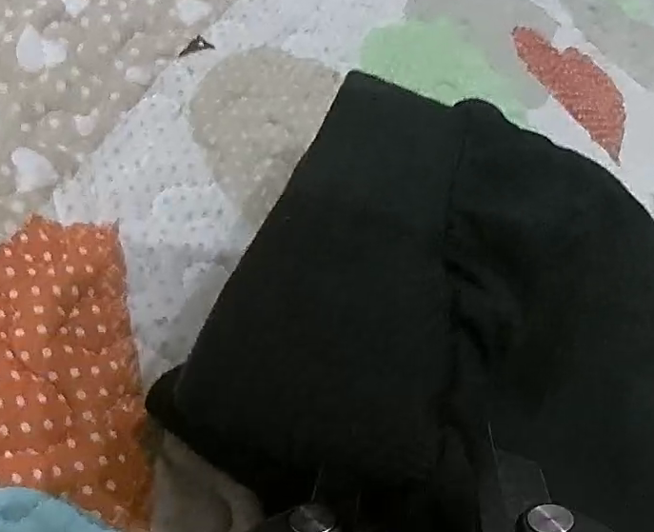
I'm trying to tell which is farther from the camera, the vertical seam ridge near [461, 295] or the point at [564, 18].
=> point at [564, 18]
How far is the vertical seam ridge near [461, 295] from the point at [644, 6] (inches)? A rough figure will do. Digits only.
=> 17
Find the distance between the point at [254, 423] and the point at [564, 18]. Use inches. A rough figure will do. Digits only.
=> 14
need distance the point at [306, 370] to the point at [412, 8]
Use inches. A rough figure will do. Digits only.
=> 9
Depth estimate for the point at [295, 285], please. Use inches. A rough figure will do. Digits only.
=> 5
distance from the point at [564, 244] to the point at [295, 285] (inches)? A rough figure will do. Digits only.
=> 3
